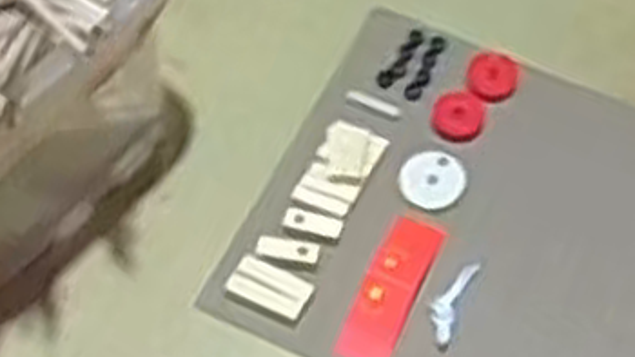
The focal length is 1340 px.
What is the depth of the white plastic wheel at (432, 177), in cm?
71.4
